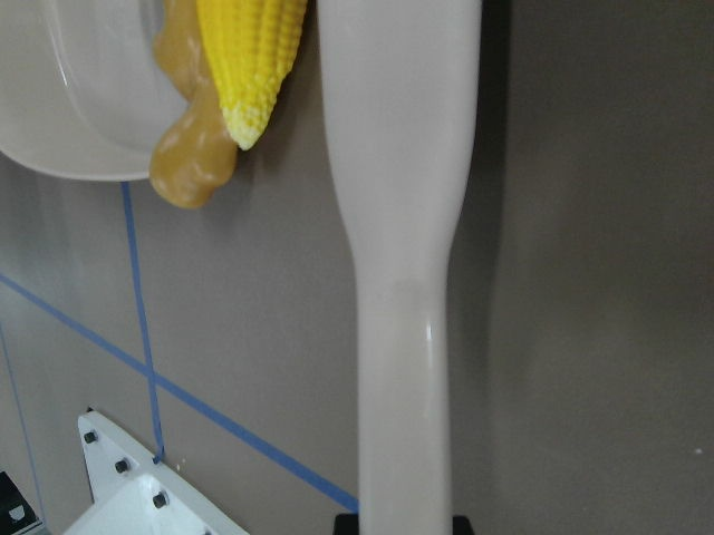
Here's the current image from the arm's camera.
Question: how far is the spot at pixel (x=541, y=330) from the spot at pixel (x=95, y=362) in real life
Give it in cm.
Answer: 41.9

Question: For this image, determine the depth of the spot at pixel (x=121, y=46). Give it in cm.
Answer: 30.0

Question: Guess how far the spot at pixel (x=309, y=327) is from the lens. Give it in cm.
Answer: 25.5

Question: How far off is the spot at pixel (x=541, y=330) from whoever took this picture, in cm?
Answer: 17.5

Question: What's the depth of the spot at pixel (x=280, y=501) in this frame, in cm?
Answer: 31.2

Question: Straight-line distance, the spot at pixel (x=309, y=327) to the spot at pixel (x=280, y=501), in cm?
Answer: 12.8

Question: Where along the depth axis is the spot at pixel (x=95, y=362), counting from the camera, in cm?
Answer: 46.2

